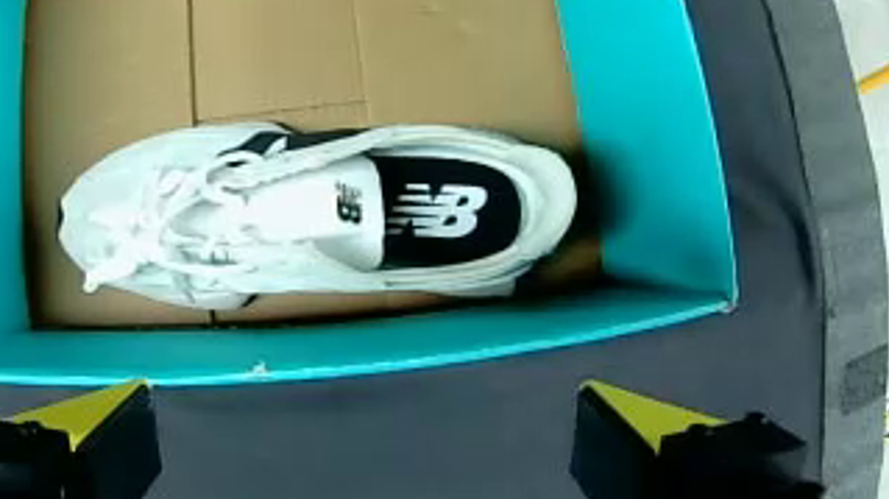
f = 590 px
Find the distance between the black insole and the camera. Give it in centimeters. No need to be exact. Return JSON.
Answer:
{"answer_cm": 32}
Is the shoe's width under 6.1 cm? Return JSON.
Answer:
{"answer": false}
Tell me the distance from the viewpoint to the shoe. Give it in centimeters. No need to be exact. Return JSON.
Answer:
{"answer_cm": 29}
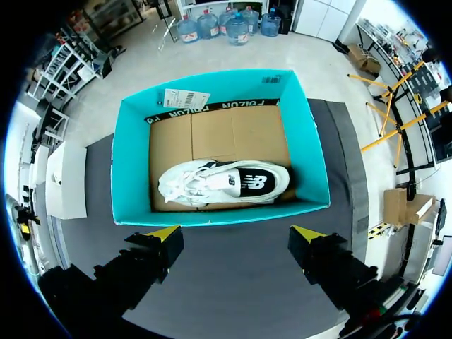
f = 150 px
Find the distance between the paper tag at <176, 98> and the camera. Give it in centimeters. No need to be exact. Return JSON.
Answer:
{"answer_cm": 30}
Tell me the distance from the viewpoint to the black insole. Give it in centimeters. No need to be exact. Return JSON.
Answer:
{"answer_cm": 32}
